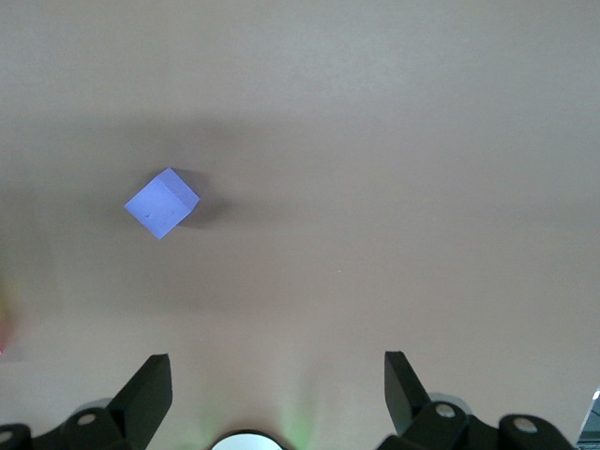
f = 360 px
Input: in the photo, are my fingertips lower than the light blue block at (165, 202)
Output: Yes
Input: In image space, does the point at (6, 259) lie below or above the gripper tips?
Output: Above
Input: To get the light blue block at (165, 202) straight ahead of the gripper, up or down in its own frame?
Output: Up
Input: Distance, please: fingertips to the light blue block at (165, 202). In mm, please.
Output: Around 342 mm
